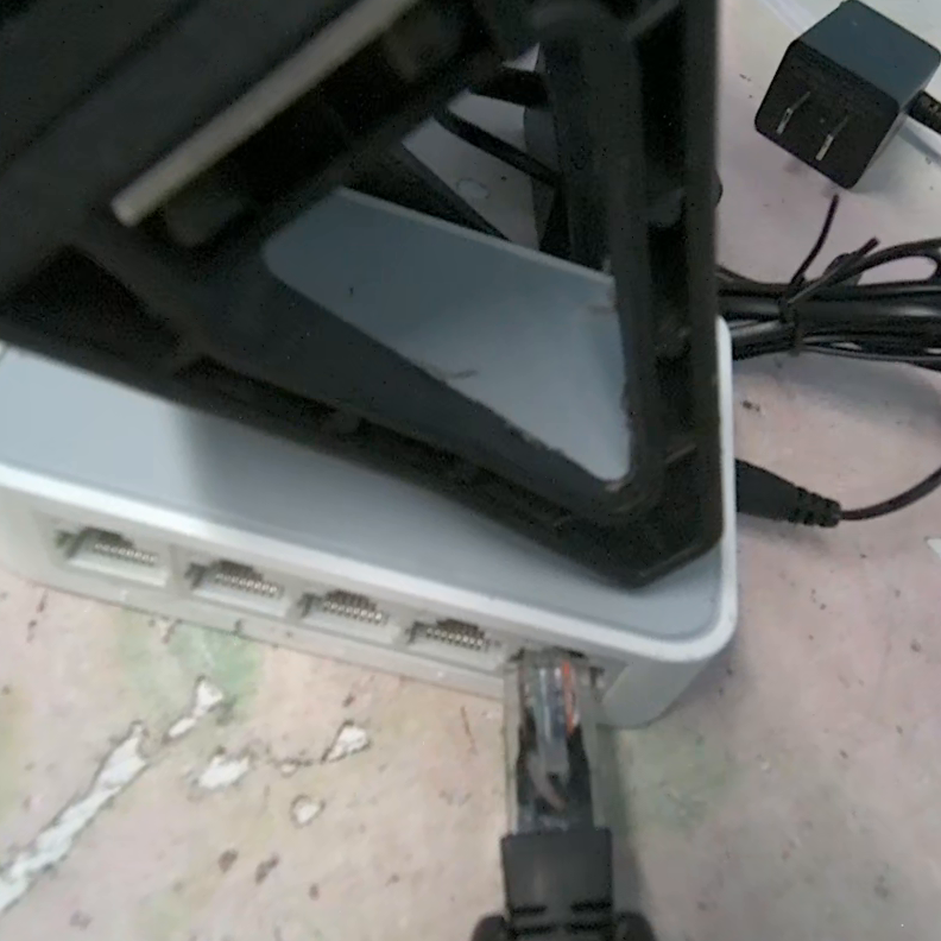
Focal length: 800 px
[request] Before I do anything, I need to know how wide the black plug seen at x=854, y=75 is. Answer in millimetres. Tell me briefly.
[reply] I'd put it at 35 mm.
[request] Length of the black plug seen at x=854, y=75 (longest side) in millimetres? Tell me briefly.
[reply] My estimate is 51 mm.
